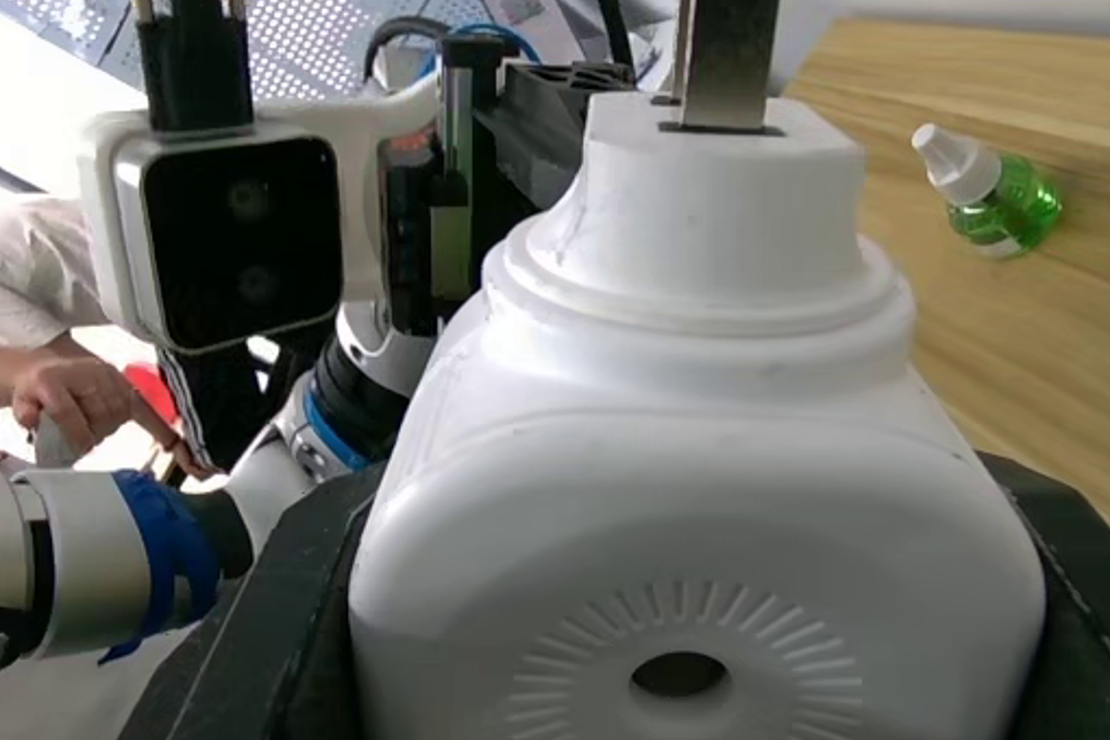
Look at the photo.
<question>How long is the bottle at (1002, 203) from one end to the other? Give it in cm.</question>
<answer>7.9 centimeters</answer>
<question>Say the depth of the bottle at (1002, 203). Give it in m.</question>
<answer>0.389 meters</answer>
